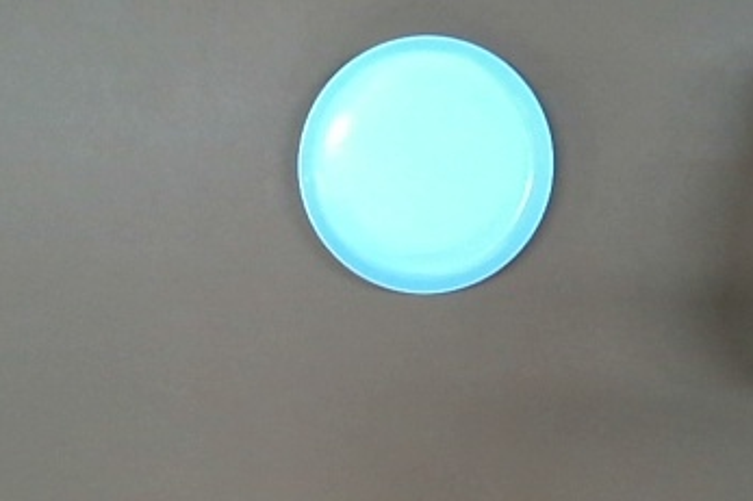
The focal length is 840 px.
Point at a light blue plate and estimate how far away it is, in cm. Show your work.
Position in the image: (428, 159)
Opposite edges: (335, 254), (516, 73)
Apparent size = sqrt((516 - 335)^2 + (254 - 73)^2) = 256 px
Actual size: about 18.5 cm
Depth = focal length * actual size / apparent size = 840 * 18.5 / 256 = 60.7 cm
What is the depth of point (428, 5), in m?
0.611
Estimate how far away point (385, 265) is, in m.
0.634
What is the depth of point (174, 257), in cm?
65.0
